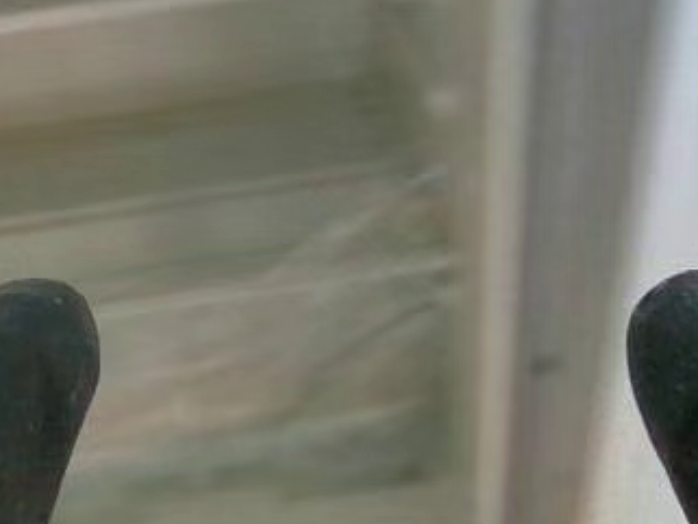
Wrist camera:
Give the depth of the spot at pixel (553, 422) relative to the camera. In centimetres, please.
44.7cm
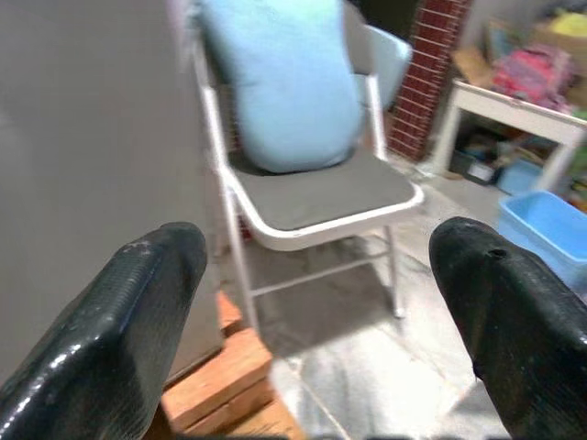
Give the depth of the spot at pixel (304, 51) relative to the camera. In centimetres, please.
79.5cm
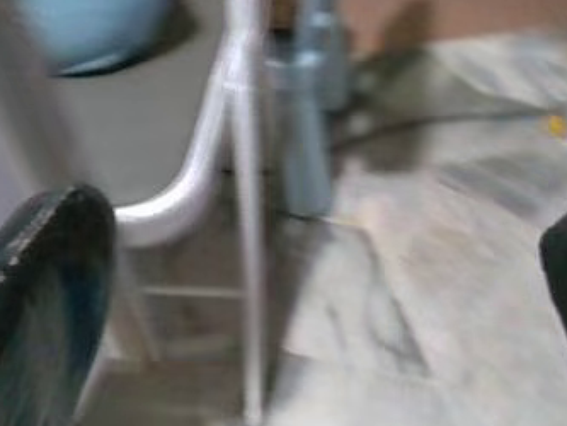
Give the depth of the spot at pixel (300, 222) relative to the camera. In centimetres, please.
106.9cm
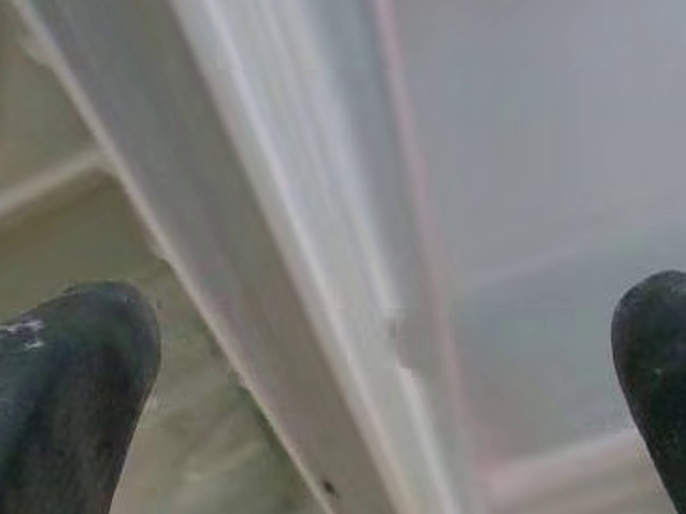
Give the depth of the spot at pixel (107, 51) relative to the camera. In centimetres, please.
19.6cm
